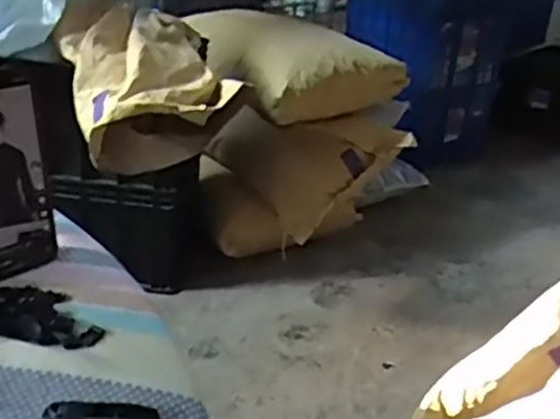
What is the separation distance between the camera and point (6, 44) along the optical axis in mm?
1769

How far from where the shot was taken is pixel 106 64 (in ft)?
5.71

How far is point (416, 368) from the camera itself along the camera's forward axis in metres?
1.82

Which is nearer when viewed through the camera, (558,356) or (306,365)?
(558,356)

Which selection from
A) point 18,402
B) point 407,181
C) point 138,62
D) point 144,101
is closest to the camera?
point 18,402

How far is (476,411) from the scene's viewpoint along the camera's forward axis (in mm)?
1155

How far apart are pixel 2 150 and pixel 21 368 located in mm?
175

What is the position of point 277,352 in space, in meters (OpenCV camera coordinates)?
(-0.006, 0.363, 1.824)

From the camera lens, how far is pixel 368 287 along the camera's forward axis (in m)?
2.16

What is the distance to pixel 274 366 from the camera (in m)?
1.79

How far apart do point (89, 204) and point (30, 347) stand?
1515mm

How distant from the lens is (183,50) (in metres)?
1.82

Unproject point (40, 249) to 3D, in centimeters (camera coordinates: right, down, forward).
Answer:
(-19.6, 3.2, 58.2)

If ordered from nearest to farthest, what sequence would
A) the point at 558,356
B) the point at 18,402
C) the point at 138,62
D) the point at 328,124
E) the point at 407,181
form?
the point at 18,402, the point at 558,356, the point at 138,62, the point at 328,124, the point at 407,181

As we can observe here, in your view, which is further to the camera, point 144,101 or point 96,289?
point 144,101

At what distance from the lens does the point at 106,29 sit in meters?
1.83

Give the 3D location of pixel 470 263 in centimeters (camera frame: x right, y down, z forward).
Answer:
(61.0, 17.5, 234.0)

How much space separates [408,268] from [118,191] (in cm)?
93.7

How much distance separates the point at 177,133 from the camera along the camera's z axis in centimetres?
164.2

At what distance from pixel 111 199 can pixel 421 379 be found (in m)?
0.93

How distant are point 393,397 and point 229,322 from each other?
1.713 ft

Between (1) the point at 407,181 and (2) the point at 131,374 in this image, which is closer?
(2) the point at 131,374

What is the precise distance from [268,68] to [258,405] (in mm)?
1045
